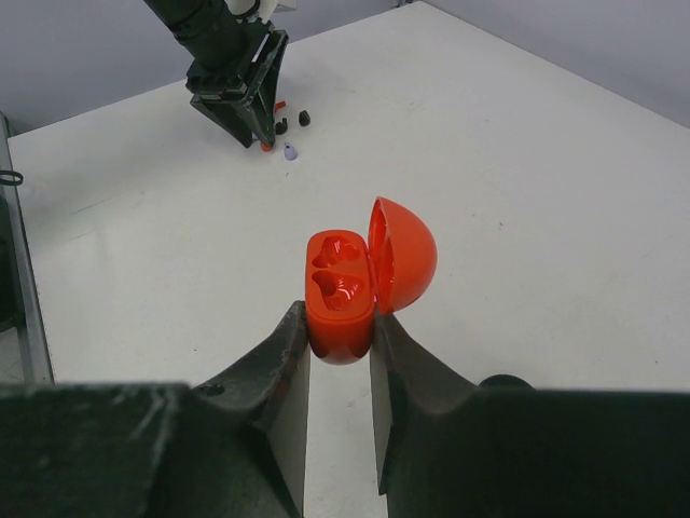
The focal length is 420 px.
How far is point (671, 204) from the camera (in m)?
0.418
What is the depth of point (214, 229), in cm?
42.9
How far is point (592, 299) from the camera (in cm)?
35.4
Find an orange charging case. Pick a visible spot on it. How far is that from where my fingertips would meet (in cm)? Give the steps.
Where the fingertips would meet: pixel (342, 311), depth ≈ 14.9 cm
Orange charging case: pixel (353, 280), depth ≈ 13.0 cm
Forward = object depth − fingertip depth = 13.0 − 14.9 = -1.9 cm
Right of the fingertips ≈ 0.3 cm
Down from the fingertips ≈ -1.2 cm
Total distance = √(forward² + right² + down²) = √((-1.9)² + 0.3² + (-1.2)²) = 2.3 cm
